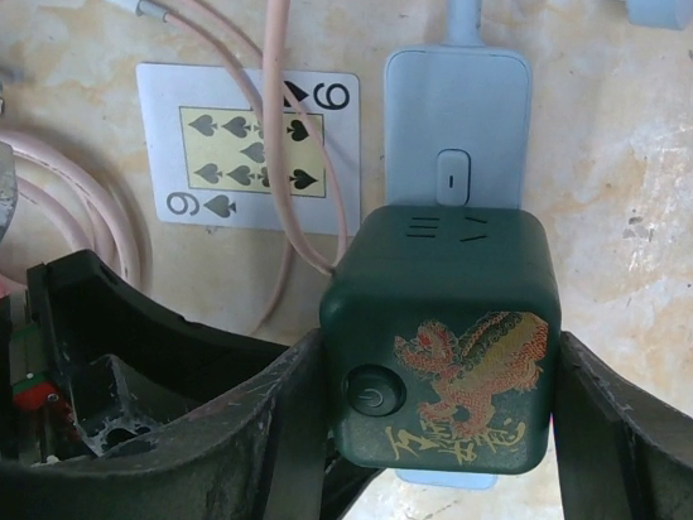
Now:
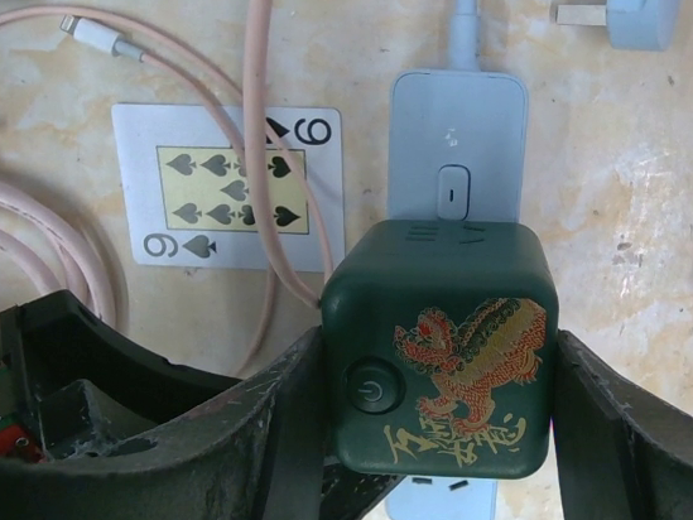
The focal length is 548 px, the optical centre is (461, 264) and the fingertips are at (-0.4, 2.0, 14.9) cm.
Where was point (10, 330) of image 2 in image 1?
[38, 288]
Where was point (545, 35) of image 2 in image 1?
[567, 5]
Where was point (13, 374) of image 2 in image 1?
[42, 332]
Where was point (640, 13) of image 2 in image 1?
out of view
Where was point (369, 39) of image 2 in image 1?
[389, 4]
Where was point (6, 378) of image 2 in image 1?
[36, 335]
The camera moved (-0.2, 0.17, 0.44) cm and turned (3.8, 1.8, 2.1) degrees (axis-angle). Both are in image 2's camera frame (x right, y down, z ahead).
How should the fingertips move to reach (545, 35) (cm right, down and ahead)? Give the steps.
Same point in image 1: (567, 5)
Lens distortion: small, but the point shifts too little to triangulate reliably
Depth by eye ≈ 18.8 cm
Right of the camera = (x - centre x) × depth / focal length = (545 - 461) × 18.8 / 548 = 2.9 cm
Down from the camera = (y - centre y) × depth / focal length = (35 - 264) × 18.8 / 548 = -7.9 cm
Offset = (right, down, depth) - fingertips = (2.9, -7.9, 18.8) - (-0.4, 2.0, 14.9) = (3.3, -9.9, 3.9) cm
Between the fingers? no
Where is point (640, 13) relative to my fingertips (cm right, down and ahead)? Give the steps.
Same point in image 1: out of view, so can't triangulate
Depth by eye ≈ 15.7 cm
Right of the camera = (x - centre x) × depth / focal length = (640 - 461) × 15.7 / 548 = 5.1 cm
Down from the camera = (y - centre y) × depth / focal length = (13 - 264) × 15.7 / 548 = -7.2 cm
Offset = (right, down, depth) - fingertips = (5.1, -7.2, 15.7) - (-0.4, 2.0, 14.9) = (5.5, -9.2, 0.8) cm
Between the fingers? no
